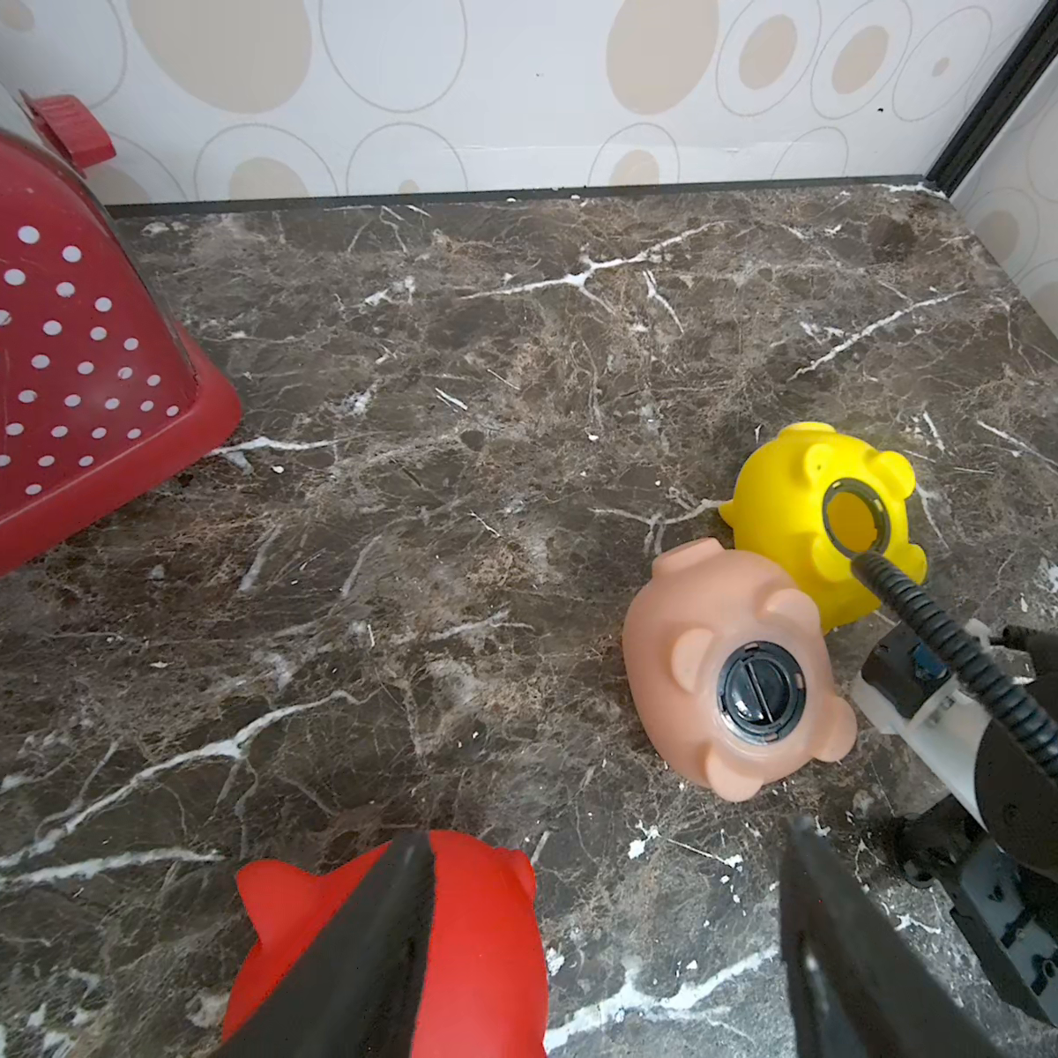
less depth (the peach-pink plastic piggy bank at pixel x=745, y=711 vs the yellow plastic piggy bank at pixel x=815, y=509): peach-pink plastic piggy bank
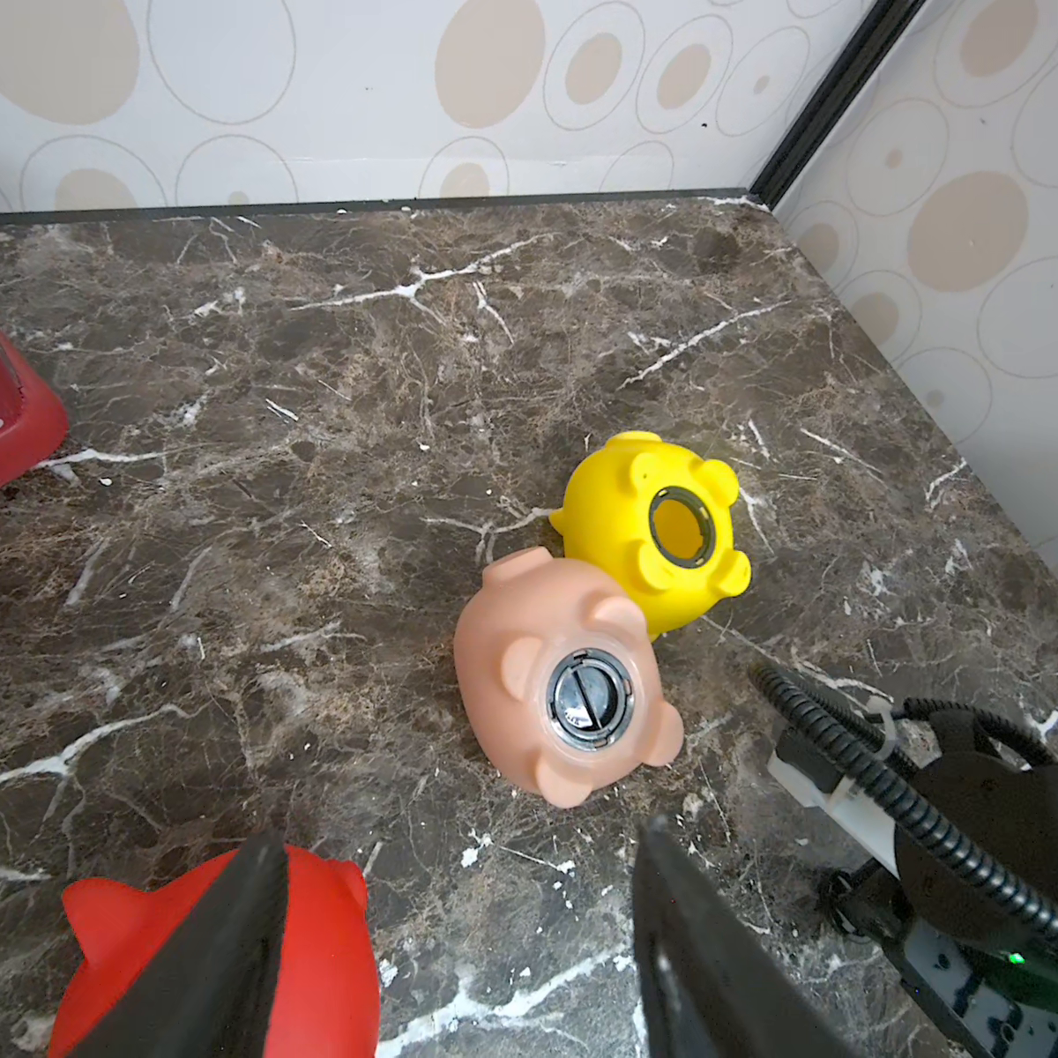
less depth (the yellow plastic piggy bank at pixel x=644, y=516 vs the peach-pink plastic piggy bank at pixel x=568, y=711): peach-pink plastic piggy bank
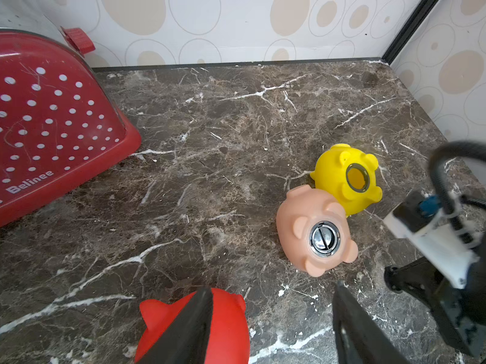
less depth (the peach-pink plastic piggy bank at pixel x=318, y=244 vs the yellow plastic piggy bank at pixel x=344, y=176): peach-pink plastic piggy bank
